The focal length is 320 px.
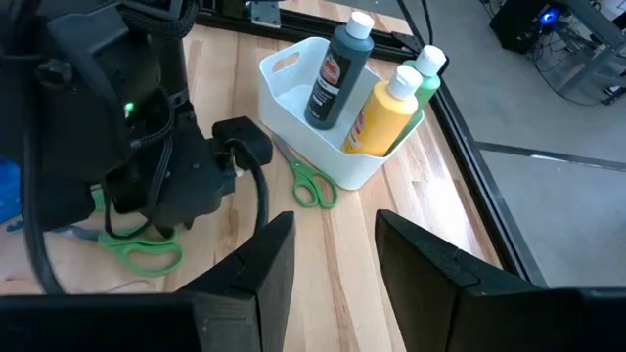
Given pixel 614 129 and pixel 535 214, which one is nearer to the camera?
pixel 535 214

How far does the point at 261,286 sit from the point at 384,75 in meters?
0.594

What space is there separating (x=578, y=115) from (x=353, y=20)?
3.312 meters

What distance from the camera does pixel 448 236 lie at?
16.57 inches

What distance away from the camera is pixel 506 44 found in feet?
10.164

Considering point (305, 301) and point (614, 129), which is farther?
point (614, 129)

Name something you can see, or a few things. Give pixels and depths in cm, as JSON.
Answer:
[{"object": "white bin", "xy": [292, 93], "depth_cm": 48.5}]

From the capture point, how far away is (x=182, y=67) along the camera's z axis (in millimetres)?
219

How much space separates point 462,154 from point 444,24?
3.064 m

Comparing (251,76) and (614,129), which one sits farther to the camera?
(614,129)

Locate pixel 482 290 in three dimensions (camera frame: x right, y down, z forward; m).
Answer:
(0.032, 0.022, 0.059)

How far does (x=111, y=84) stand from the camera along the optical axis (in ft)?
0.445

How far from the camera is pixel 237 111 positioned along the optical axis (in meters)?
0.441

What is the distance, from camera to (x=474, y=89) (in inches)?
97.58

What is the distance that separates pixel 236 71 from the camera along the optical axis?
1.598ft

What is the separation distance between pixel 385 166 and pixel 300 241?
0.181m

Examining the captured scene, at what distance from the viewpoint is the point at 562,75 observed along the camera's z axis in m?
2.970

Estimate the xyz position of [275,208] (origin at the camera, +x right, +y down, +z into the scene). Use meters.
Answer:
(-0.041, 0.038, 0.371)
